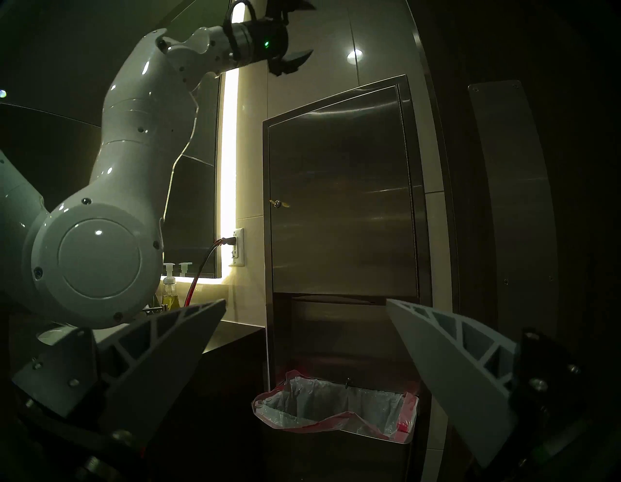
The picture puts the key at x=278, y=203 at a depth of 67.1cm.
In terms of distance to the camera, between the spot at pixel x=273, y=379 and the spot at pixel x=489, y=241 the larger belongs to the spot at pixel x=273, y=379.
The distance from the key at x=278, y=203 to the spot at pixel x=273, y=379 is 50.7cm.
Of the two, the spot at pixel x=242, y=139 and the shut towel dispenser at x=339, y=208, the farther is the spot at pixel x=242, y=139.
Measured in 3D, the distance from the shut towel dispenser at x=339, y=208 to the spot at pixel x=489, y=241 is 37.2cm.
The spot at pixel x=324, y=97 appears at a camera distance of 62.2cm.
